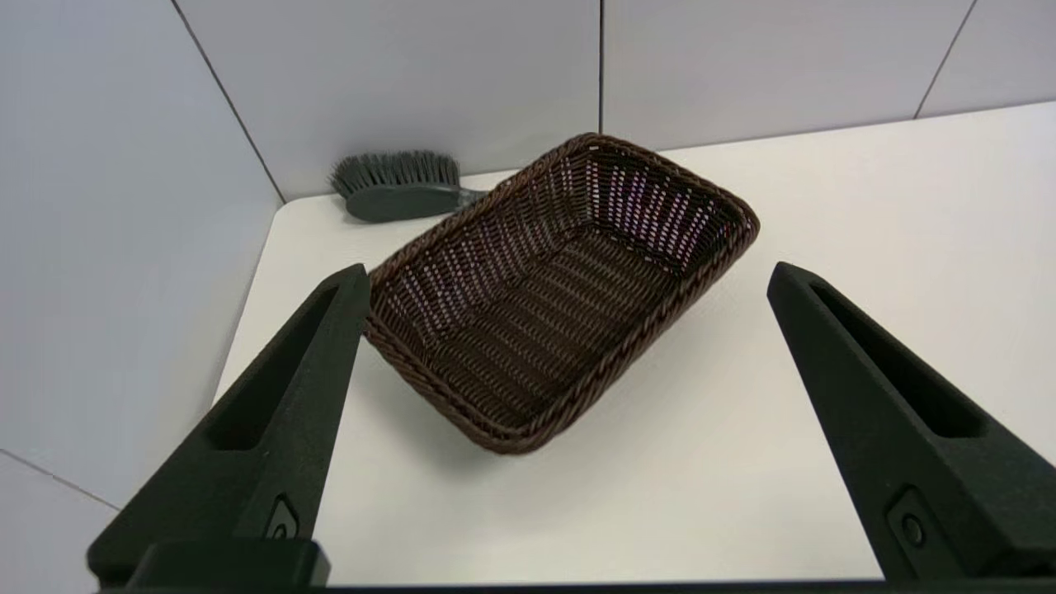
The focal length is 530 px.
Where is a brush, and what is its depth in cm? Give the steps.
Position in the image: (403, 186)
Endpoints: (335, 191), (460, 179)
Size in pixels = √((460 - 335)² + (191 - 179)²) = 126 px
Actual size ≈ 15.0 cm
Distance from the camera = focal length · actual size / size in pixels = 530 · 15.0 / 126 = 63.1 cm
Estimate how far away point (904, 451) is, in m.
0.08
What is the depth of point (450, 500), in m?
0.40
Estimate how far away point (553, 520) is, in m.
0.39
